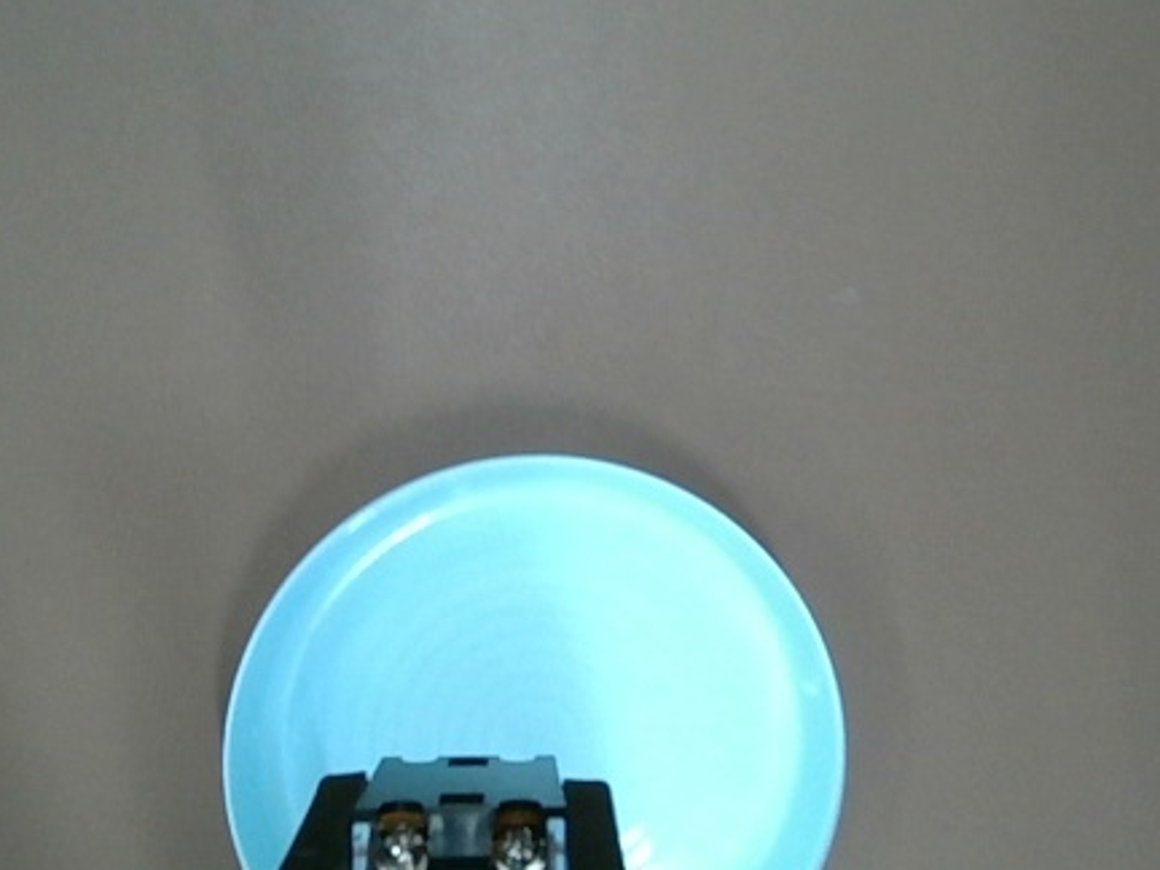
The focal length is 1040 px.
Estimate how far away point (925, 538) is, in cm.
33.2
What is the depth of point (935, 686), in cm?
33.7
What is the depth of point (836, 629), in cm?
33.2
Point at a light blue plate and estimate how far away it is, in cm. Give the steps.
Position in the image: (516, 605)
Endpoints: (250, 641), (842, 730)
Span in pixels = √((842 − 250)² + (730 − 641)²) = 599 px
Real span ≈ 17.9 cm
Depth = focal length × real span / span in pixels = 1040 × 17.9 / 599 = 31.1 cm
